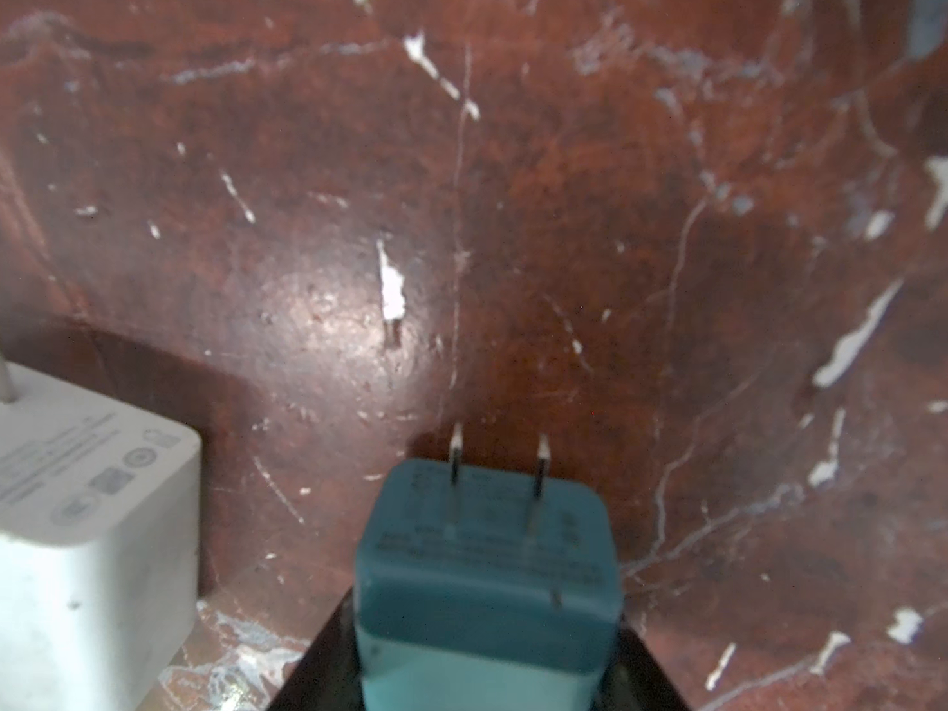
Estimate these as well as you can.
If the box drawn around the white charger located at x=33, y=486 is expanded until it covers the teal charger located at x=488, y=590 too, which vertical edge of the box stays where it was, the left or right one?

left

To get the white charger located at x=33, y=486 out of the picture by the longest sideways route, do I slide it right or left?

right

